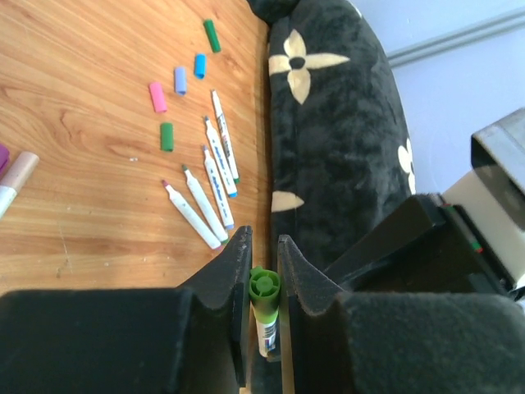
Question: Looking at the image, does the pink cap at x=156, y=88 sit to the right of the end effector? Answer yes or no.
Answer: no

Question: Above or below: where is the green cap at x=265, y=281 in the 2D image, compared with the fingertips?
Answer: below

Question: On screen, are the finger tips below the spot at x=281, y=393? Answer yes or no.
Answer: no

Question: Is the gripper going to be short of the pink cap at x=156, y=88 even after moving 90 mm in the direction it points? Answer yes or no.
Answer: yes

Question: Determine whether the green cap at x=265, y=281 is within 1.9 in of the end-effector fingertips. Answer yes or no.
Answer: yes

